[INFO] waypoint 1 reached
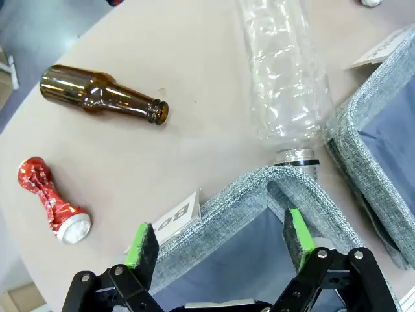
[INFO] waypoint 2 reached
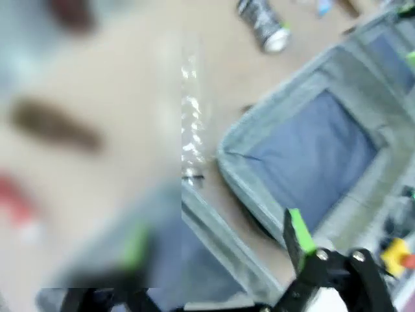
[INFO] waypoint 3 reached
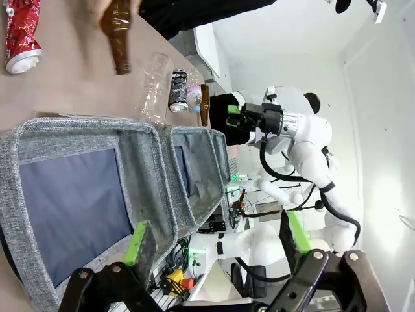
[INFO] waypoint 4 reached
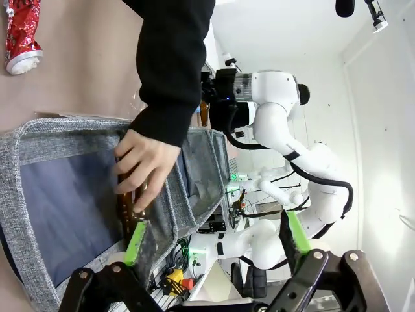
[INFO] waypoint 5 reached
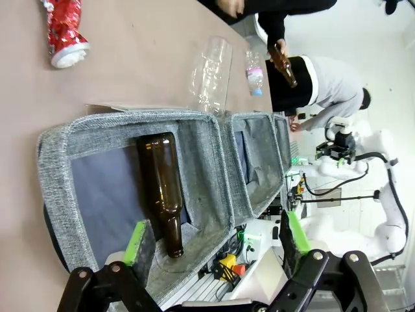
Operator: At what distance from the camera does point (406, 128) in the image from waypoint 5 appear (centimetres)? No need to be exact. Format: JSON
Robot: {"estimate_cm": 228}
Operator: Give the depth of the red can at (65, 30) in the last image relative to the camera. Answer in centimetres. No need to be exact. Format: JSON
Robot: {"estimate_cm": 19}
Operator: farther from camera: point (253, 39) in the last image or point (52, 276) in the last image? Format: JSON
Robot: {"estimate": "point (253, 39) in the last image"}
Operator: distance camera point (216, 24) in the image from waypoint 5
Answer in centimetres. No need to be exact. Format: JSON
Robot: {"estimate_cm": 62}
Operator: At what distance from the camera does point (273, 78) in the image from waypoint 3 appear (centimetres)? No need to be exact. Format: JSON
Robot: {"estimate_cm": 319}
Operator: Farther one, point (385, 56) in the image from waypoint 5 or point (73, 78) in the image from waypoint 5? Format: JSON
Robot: {"estimate": "point (385, 56) in the image from waypoint 5"}
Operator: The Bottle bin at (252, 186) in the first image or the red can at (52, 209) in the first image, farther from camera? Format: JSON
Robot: {"estimate": "red can"}
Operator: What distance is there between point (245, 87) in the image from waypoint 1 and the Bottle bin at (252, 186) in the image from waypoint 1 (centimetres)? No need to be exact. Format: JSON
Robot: {"estimate_cm": 13}
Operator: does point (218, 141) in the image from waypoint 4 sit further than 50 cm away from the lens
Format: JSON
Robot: {"estimate": true}
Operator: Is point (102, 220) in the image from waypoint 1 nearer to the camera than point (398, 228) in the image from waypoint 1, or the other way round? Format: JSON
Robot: {"estimate": "point (398, 228) in the image from waypoint 1"}
